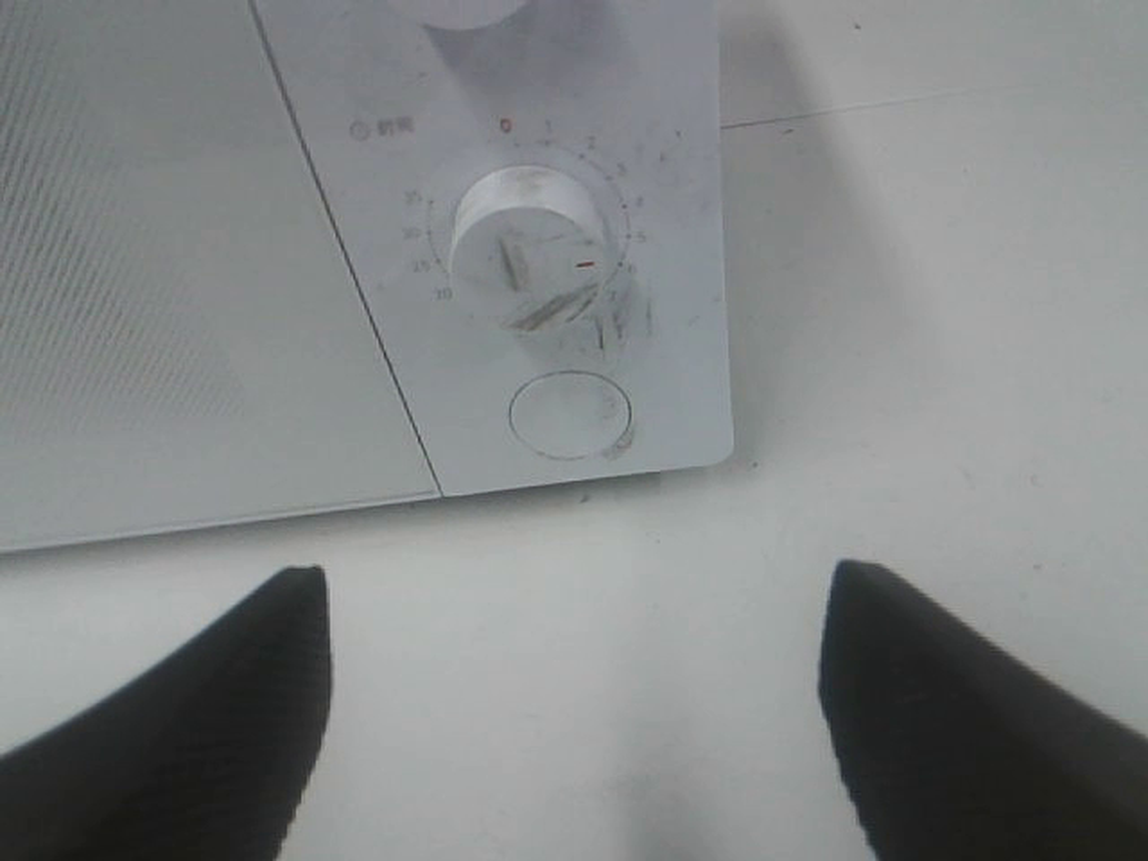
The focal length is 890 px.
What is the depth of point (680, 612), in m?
0.26
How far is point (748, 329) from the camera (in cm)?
35.0
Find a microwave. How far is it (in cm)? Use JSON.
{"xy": [341, 252], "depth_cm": 22.3}
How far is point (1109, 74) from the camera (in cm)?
45.7
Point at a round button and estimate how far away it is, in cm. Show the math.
Pixel: (571, 417)
Edges: (512, 416), (630, 416)
Size in pixels = 630 - 512 = 118 px
True size ~ 3.5 cm
Depth = focal length * true size / size in pixels = 890 * 3.5 / 118 = 26.4 cm
